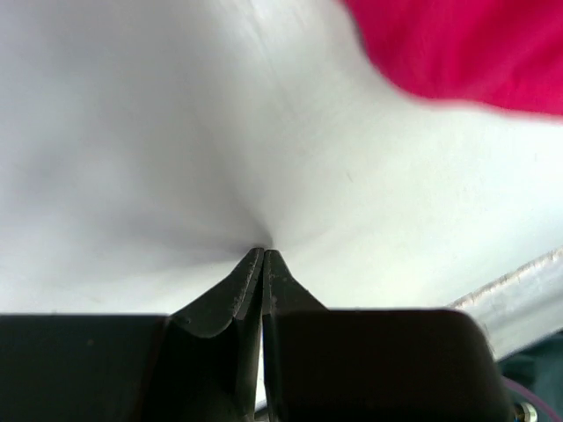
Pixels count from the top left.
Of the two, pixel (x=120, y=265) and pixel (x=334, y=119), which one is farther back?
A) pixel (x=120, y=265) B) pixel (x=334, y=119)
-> A
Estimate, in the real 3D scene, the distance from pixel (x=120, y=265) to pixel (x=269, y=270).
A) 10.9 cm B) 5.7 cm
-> B
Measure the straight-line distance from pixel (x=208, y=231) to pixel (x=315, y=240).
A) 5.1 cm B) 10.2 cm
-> A
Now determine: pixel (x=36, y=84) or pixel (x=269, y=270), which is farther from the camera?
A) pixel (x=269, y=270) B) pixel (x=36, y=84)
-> A
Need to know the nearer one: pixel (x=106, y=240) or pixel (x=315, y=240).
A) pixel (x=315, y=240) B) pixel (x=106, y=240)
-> B
